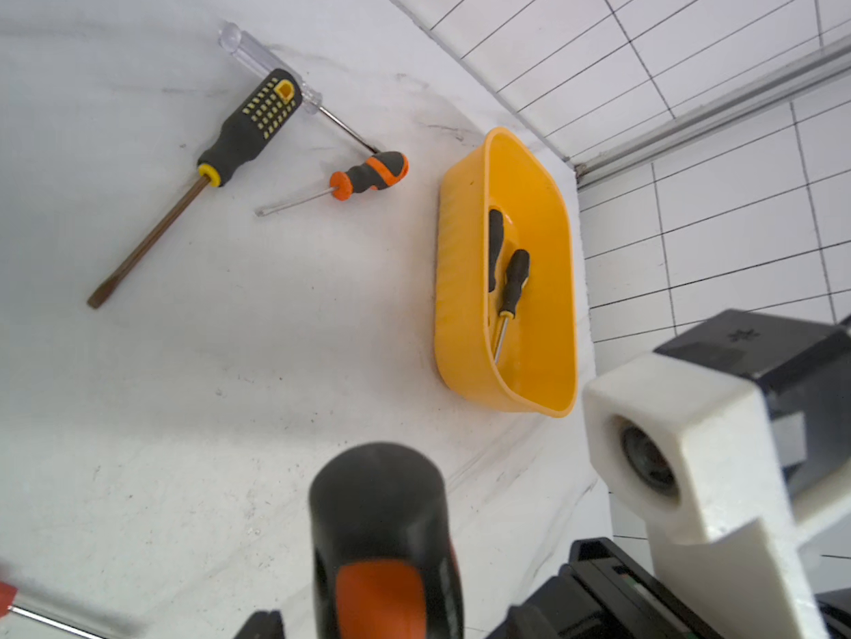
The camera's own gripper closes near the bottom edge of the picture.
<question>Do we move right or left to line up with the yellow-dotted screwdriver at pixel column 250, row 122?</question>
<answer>The lateral correction needed for the yellow-dotted screwdriver at pixel column 250, row 122 is to the left.</answer>
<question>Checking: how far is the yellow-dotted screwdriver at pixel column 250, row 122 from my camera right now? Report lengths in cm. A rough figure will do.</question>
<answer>The yellow-dotted screwdriver at pixel column 250, row 122 is at a depth of 28 cm.</answer>
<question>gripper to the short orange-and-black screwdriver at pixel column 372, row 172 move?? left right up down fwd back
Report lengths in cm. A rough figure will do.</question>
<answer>The displacement from the fingertips to the short orange-and-black screwdriver at pixel column 372, row 172 in the end-effector frame is 0 cm to the left, 5 cm up and 32 cm forward.</answer>
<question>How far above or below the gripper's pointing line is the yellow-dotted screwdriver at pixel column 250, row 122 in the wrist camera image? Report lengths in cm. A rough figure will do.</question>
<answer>The TCP, moving up or down in the tool frame to center on the yellow-dotted screwdriver at pixel column 250, row 122, needs to go 8 cm up.</answer>
